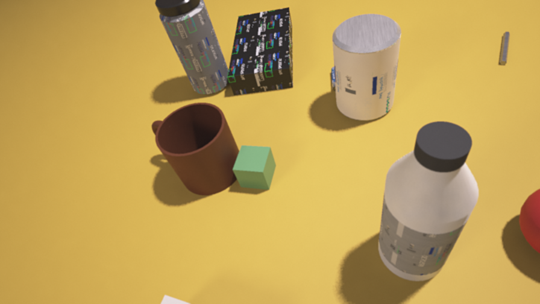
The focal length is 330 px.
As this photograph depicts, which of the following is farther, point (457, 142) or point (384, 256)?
point (384, 256)

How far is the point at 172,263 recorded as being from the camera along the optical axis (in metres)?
0.361

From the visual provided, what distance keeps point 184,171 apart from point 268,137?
0.127 meters

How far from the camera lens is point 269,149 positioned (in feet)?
1.273

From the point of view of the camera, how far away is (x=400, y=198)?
0.228 meters

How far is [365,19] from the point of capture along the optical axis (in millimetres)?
385

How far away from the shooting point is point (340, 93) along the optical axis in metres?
0.421

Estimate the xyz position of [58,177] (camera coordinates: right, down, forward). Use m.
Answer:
(-0.305, 0.037, 0.482)

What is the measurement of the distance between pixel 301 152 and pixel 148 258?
216 millimetres

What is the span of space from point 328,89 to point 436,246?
11.49 inches

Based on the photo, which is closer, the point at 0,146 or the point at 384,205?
the point at 384,205

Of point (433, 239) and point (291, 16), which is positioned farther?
point (291, 16)

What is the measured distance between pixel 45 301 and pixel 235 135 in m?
0.288

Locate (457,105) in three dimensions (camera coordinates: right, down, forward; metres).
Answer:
(0.235, -0.058, 0.420)

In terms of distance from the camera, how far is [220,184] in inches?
15.72

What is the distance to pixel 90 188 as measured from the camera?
0.456m

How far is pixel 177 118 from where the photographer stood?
40.6 cm
